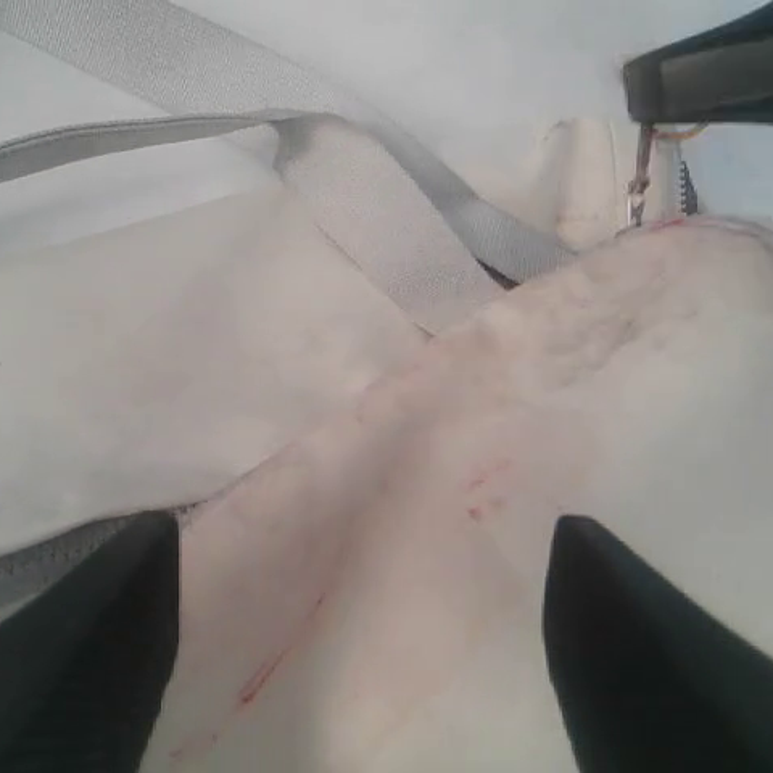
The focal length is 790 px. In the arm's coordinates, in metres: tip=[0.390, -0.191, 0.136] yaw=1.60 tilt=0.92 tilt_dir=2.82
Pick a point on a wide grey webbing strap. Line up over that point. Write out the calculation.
Wide grey webbing strap: pixel (153, 49)
Going straight down, the gripper lands at: (191, 650)
Gap right in the picture ≈ -0.032 m
Gap up in the picture ≈ 0.227 m
Picture right, in the arm's axes = (cos(yaw), sin(yaw)) = (cos(1.60), sin(1.60)) = (-0.029, 1.000)
Picture up, in the arm's axes = (-sin(yaw), cos(yaw)) = (-1.000, -0.029)
Move = gap right · picture right + gap up · picture up = -0.032 · (-0.029, 1.000) + 0.227 · (-1.000, -0.029) = (-0.226, -0.039) m
Goal = tip + move = (0.390, -0.191) + (-0.226, -0.039) = (0.164, -0.230) m
Length of the move = √((-0.226)² + (-0.039)²) = 0.229 m
Lined up already (within 0.02 m)? 0.229 ≥ 0.02, so no
